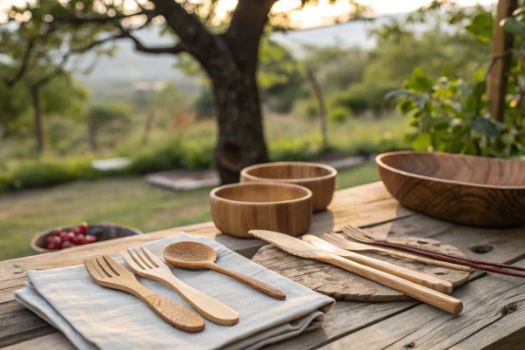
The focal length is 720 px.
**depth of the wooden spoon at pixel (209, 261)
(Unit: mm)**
Approx. 759 mm

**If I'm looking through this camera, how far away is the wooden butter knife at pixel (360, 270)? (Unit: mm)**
Approx. 760 mm

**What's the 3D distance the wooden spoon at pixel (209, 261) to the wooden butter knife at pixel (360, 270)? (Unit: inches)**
Approx. 6 in

